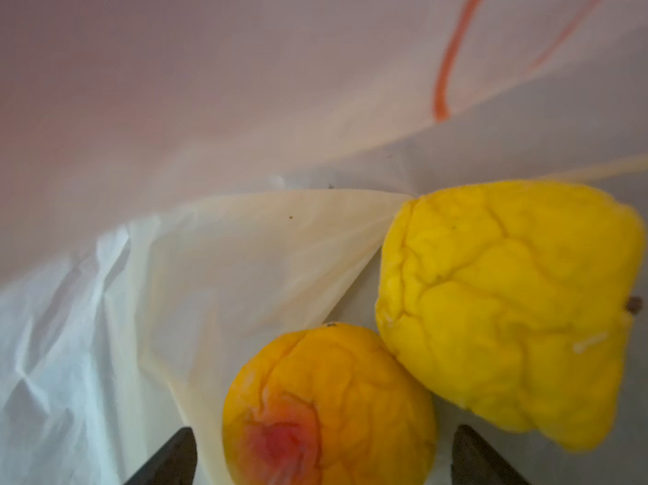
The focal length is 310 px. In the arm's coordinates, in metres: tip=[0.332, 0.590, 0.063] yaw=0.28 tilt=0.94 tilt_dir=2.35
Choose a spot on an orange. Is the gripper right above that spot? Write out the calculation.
Orange: at (342, 384)
Spot straight below the gripper: (321, 449)
Gap right in the picture ≈ 0.015 m
Gap up in the picture ≈ 0.017 m
Picture right, in the arm's axes = (cos(yaw), sin(yaw)) = (cos(0.28), sin(0.28)) = (0.961, 0.276)
Picture up, in the arm's axes = (-sin(yaw), cos(yaw)) = (-0.276, 0.961)
Move = gap right × picture right + gap up × picture up = 0.015 × (0.961, 0.276) + 0.017 × (-0.276, 0.961) = (0.010, 0.020) m
New position = tip + move = (0.332, 0.590) + (0.010, 0.020) = (0.342, 0.610) m
Length of the move = √(0.010² + 0.020²) = 0.022 m
Lined up (within 0.02 m)? 0.022 ≥ 0.02, so no
